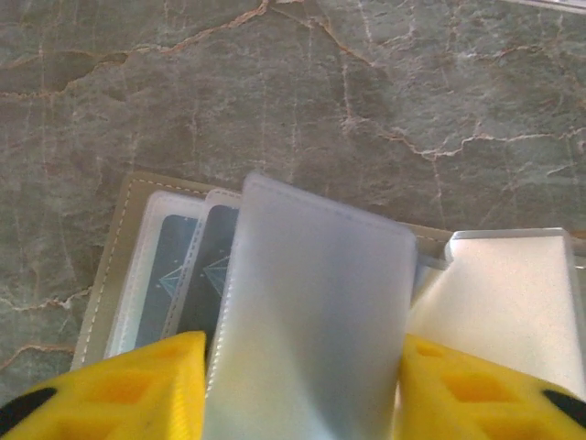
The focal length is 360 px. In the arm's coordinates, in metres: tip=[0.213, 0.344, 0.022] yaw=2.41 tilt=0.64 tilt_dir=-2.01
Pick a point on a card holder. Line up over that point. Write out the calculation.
Card holder: pixel (308, 343)
Going straight down, the gripper lands at: (298, 351)
Error right in the picture ≈ 0.004 m
Error up in the picture ≈ 0.002 m
Picture right, in the arm's axes = (cos(yaw), sin(yaw)) = (cos(2.41), sin(2.41)) = (-0.744, 0.668)
Picture up, in the arm's axes = (-sin(yaw), cos(yaw)) = (-0.668, -0.744)
Move = error right × picture right + error up × picture up = 0.004 × (-0.744, 0.668) + 0.002 × (-0.668, -0.744) = (-0.004, 0.001) m
Target = tip + move = (0.213, 0.344) + (-0.004, 0.001) = (0.209, 0.345) m
Distance to move = √((-0.004)² + 0.001²) = 0.004 m
Lined up before the move (within 0.02 m)? 0.004 < 0.02, so yes
